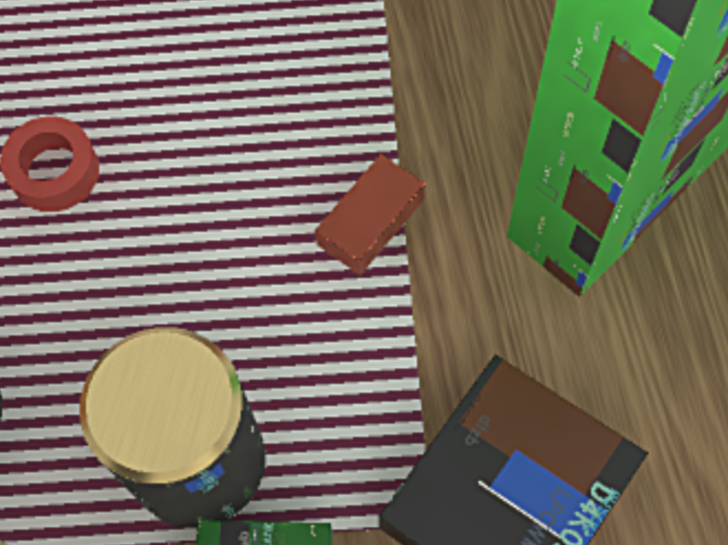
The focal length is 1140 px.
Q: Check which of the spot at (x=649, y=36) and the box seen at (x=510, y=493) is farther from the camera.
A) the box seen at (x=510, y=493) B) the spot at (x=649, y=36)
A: A
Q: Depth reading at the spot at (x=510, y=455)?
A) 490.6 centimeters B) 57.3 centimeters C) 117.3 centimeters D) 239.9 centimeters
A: B
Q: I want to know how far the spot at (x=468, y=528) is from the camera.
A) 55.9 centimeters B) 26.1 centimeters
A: A
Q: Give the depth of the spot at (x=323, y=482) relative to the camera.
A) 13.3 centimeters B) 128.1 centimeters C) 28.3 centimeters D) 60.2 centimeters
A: D
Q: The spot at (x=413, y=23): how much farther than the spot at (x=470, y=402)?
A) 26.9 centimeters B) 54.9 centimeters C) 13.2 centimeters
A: C
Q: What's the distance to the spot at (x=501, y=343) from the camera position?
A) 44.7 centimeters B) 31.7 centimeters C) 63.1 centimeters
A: C
